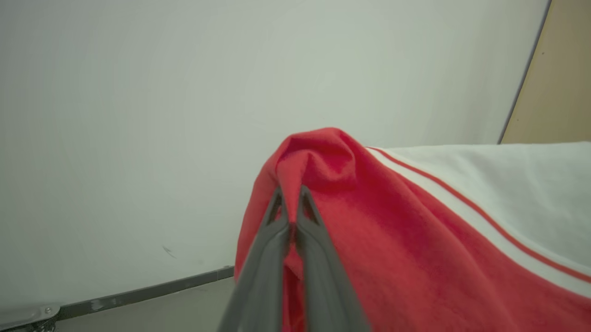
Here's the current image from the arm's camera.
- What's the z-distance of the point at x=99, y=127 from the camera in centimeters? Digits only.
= 54
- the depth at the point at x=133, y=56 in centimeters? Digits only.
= 52
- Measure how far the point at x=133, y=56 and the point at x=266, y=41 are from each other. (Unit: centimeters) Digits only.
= 34
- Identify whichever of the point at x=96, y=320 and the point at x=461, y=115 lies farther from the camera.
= point at x=461, y=115
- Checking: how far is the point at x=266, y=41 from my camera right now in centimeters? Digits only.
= 64
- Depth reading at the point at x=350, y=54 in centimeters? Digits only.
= 78
